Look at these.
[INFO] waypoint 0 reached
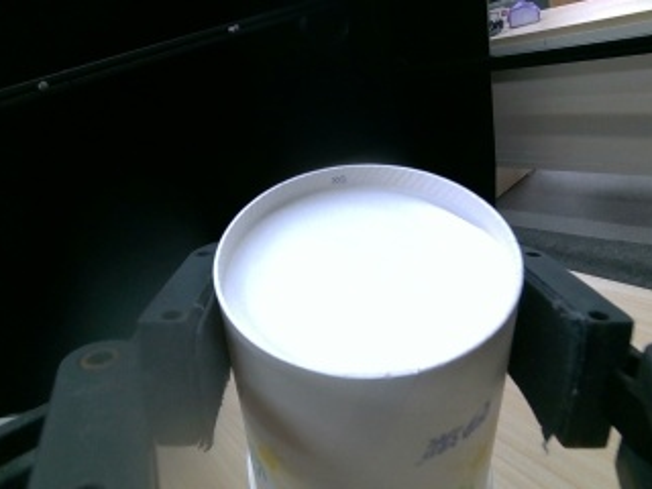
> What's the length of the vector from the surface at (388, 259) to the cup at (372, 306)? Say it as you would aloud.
one centimetre
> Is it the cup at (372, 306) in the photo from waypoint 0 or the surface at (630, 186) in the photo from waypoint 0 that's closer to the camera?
the cup at (372, 306) in the photo from waypoint 0
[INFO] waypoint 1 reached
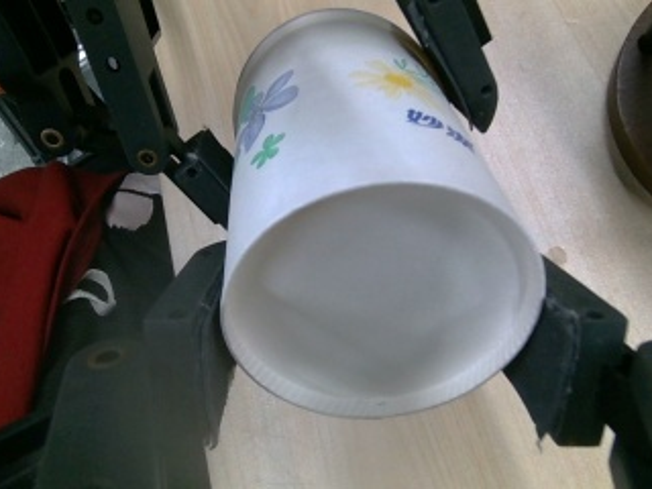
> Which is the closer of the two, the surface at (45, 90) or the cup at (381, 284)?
the cup at (381, 284)
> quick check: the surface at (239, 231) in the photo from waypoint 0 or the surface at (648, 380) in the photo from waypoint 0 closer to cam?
the surface at (648, 380) in the photo from waypoint 0
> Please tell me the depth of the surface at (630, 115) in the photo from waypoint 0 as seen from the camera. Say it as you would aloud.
one hundred forty-one centimetres
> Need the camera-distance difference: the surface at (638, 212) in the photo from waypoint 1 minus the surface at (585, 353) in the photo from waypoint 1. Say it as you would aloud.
eight centimetres
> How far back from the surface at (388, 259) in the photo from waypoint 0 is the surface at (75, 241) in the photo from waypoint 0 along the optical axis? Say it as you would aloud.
sixty centimetres
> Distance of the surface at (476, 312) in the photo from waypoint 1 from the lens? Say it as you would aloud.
seven centimetres
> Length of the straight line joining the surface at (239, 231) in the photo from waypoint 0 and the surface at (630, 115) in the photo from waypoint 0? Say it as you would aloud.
one hundred seventy centimetres
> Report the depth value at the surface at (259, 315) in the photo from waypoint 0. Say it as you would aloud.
eight centimetres
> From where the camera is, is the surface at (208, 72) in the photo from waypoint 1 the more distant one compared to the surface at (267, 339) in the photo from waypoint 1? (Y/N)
Y
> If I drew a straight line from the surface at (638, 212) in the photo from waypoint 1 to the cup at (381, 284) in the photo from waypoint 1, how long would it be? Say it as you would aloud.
thirteen centimetres
